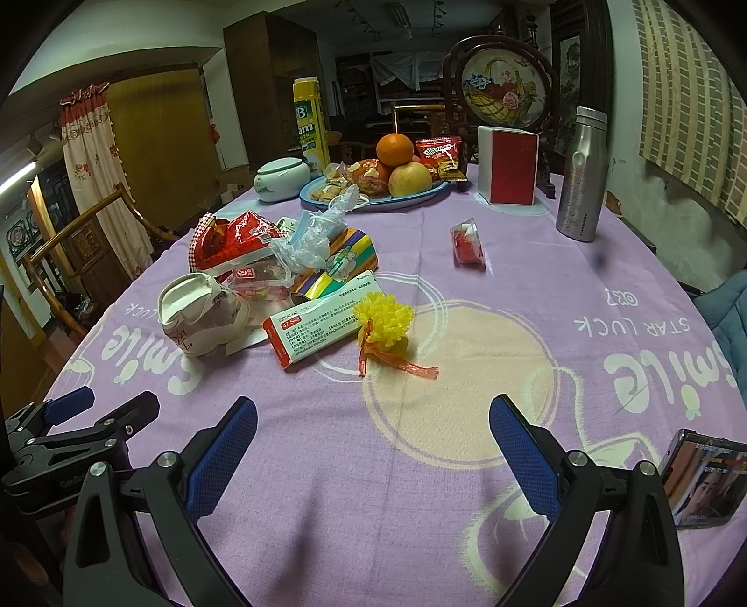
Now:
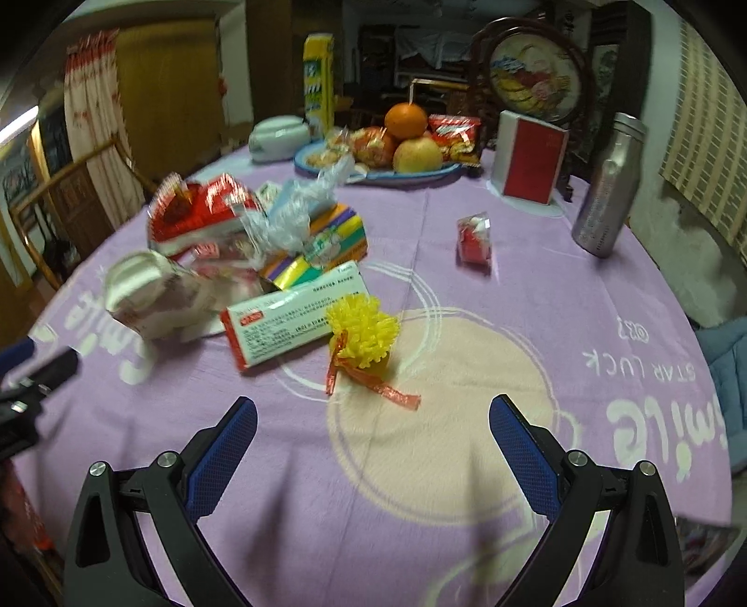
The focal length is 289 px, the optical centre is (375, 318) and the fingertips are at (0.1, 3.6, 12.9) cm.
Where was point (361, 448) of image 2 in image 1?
[393, 413]
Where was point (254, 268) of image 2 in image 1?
[286, 286]
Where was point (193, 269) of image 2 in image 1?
[234, 289]
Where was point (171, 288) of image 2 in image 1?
[217, 305]
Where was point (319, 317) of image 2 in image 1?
[347, 317]
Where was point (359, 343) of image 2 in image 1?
[383, 324]
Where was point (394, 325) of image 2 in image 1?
[408, 311]
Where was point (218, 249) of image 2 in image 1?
[253, 271]
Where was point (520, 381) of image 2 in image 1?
[520, 349]
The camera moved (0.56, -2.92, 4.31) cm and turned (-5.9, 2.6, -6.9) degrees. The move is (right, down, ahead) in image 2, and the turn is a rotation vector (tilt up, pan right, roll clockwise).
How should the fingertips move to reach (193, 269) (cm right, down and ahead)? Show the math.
Match in image 1: (234, 289)
Lens distortion: too large to triangulate
Estimated depth ~ 19.2 cm
Right of the camera ~ -14.2 cm
Down from the camera ~ -3.8 cm
Offset = (right, down, depth) - fingertips = (-14.2, -3.8, 19.2) - (0.1, 3.6, 12.9) = (-14.3, -7.4, 6.3) cm
Between the fingers? no
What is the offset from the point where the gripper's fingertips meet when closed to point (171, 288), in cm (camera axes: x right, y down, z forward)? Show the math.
Match in image 1: (217, 305)
Lens distortion: large, but it has little effect on this depth
Without the rotation = (217, 305) rotated by (5.9, -2.6, 6.9) degrees = (202, 254)
Shift in y = 254 - 288 = -34 px
Pixels from centre = 254 - 318 = -64 px
Depth = (focal length * move down - pixels from centre * move ahead) / shift = (289 * (-2.92) - (-64) * 4.31) / (-34) = (-843.88 - (-275.84)) / (-34) = -568.04 / (-34) = 16.7 cm
Right of the camera ~ -14.5 cm
Down from the camera ~ -2.1 cm
Offset = (right, down, depth) - fingertips = (-14.5, -2.1, 16.7) - (0.1, 3.6, 12.9) = (-14.6, -5.7, 3.8) cm
Between the fingers? no
